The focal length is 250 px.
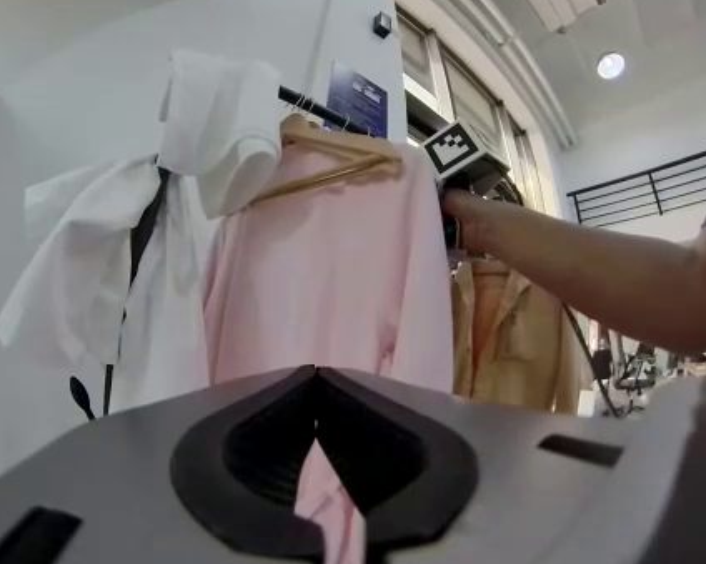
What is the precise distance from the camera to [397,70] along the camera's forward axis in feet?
3.679

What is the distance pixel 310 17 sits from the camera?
32.45 inches

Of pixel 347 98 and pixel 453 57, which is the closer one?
pixel 347 98

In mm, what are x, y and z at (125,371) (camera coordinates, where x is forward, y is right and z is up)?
(203, -237, -107)

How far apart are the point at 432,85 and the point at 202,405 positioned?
119.99 inches

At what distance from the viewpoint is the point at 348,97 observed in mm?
870

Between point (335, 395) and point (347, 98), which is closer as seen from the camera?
point (335, 395)

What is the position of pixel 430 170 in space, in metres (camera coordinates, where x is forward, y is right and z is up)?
(0.262, 0.089, 0.122)

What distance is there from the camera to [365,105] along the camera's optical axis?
919 millimetres

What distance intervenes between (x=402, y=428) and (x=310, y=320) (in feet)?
0.791

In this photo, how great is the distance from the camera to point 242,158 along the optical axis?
26.0 centimetres

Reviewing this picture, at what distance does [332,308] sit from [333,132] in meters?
0.241

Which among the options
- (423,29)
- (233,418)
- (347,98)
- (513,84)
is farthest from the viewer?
(513,84)

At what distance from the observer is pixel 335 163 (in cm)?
30.8

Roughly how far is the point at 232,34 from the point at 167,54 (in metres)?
0.283

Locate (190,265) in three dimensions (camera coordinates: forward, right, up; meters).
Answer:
(0.264, -0.194, 0.016)

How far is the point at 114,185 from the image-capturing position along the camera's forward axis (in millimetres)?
186

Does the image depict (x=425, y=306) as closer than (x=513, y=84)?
Yes

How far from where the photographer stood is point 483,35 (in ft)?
7.140

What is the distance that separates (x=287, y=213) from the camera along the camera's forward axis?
358 mm

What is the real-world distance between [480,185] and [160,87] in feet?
2.973

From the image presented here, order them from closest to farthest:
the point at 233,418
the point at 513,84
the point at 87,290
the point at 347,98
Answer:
the point at 233,418, the point at 87,290, the point at 347,98, the point at 513,84

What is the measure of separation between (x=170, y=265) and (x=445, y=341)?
30.5cm
